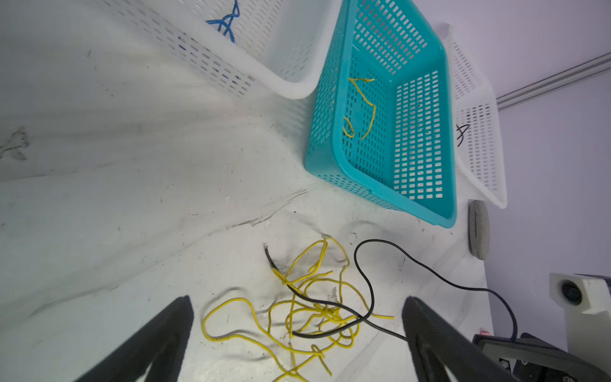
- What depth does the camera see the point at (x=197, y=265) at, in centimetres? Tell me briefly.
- Maybe 21.9 cm.
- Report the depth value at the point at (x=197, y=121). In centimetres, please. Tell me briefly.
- Depth: 24.3 cm.
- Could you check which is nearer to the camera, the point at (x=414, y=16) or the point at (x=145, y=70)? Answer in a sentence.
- The point at (x=145, y=70) is closer.
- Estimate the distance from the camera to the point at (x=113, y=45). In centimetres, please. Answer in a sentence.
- It's 21.0 cm away.
